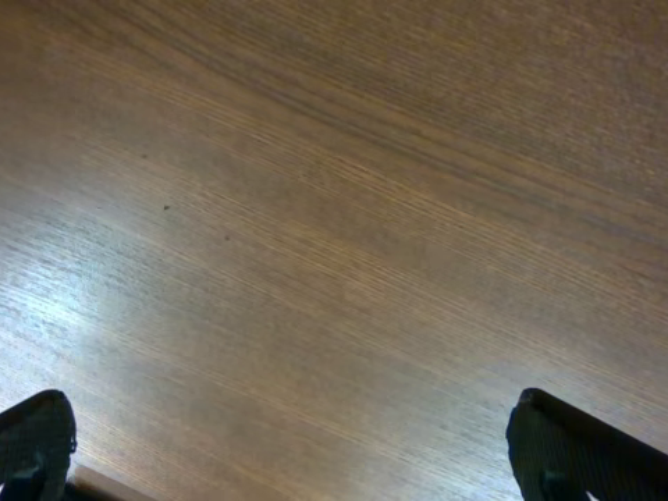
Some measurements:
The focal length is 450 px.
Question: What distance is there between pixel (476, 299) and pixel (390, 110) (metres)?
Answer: 0.116 m

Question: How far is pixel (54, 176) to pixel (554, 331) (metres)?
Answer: 0.311 m

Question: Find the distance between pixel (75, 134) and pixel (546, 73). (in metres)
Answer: 0.261 m

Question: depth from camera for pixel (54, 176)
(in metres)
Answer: 0.267 m

